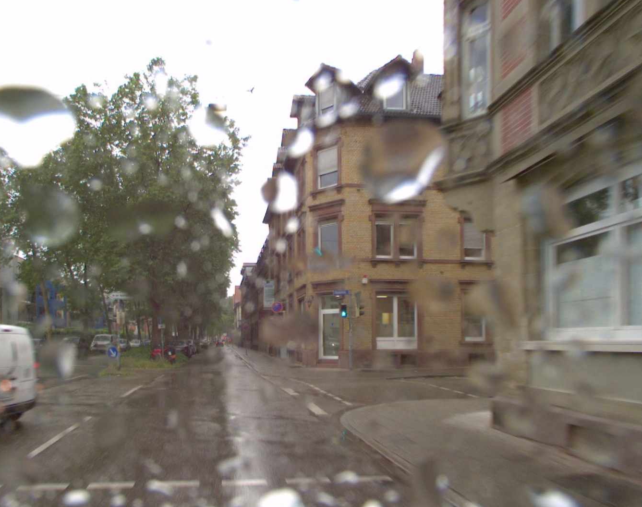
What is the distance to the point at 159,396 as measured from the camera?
24941 millimetres

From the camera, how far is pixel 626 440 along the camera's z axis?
511cm

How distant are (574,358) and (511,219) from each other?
217cm

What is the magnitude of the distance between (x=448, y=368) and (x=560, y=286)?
50.0 ft

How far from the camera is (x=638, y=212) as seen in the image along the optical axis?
19.1 feet

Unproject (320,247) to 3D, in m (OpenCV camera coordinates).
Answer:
(-0.21, -0.24, 22.95)

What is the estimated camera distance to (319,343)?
2210 centimetres

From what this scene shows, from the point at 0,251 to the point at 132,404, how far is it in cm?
1514

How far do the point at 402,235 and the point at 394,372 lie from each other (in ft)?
31.1

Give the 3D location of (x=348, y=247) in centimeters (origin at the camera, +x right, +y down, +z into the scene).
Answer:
(103, -17, 2198)

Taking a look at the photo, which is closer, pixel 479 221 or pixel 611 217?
pixel 611 217

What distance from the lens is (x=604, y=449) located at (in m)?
5.43

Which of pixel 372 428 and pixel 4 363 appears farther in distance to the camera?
pixel 372 428

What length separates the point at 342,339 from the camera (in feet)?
70.2

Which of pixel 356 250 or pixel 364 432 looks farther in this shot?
pixel 356 250

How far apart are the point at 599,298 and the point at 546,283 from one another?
0.77m

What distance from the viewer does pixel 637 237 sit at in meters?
5.92

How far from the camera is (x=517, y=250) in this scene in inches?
283

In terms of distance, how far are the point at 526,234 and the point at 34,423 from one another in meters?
7.71

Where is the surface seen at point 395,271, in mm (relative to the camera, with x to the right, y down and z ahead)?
(3156, 924, 22425)

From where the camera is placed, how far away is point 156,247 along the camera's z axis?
30938mm

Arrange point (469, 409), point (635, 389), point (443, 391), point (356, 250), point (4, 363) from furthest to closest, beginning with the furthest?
point (356, 250), point (443, 391), point (469, 409), point (4, 363), point (635, 389)

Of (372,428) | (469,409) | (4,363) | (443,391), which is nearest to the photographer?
(4,363)
